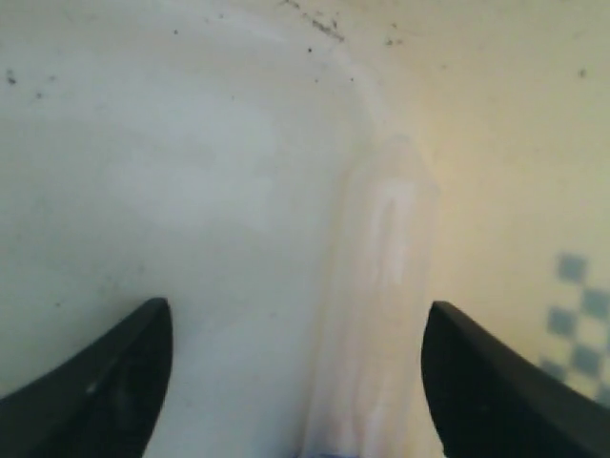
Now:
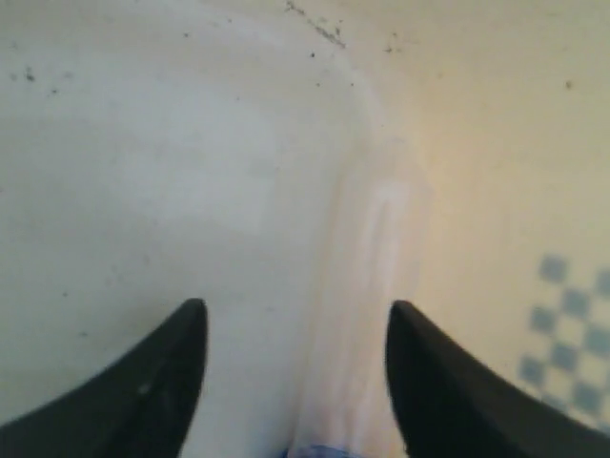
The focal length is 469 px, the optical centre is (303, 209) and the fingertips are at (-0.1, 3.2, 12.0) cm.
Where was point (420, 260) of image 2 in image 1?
[429, 262]
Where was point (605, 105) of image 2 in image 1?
out of view
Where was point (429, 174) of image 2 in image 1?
[438, 173]
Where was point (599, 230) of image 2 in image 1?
out of view
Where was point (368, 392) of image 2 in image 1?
[380, 399]
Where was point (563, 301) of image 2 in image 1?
[583, 301]
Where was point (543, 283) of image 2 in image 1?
[560, 283]
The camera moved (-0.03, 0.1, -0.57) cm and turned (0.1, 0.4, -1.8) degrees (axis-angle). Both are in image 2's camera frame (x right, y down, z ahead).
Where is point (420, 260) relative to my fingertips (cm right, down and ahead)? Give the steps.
In image 1: (429, 262)
Lens distortion: small
With the camera's turn undone = (429, 262) rotated by (-0.1, -0.4, 1.8) degrees = (424, 267)
Disparity in y = 267 - 260 = 7 px, too small to triangulate
Depth ≈ 15.4 cm
Right of the camera = (x - centre x) * depth / focal length = (420 - 303) * 15.4 / 469 = 3.8 cm
Down from the camera = (y - centre y) * depth / focal length = (260 - 209) * 15.4 / 469 = 1.7 cm
From the fingertips = (right, down, depth) - fingertips = (3.8, 1.7, 15.4) - (-0.1, 3.2, 12.0) = (3.9, -1.5, 3.4) cm
Would closing now pinch that exact spot? no
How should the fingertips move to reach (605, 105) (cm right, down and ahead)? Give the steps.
In image 1: out of view, so can't triangulate
Depth ≈ 10.4 cm
Right of the camera = (x - centre x) * depth / focal length = (605 - 303) * 10.4 / 469 = 6.7 cm
Down from the camera = (y - centre y) * depth / focal length = (105 - 209) * 10.4 / 469 = -2.3 cm
From the fingertips = (right, down, depth) - fingertips = (6.7, -2.3, 10.4) - (-0.1, 3.2, 12.0) = (6.8, -5.5, -1.6) cm
Would closing now pinch that exact spot? no
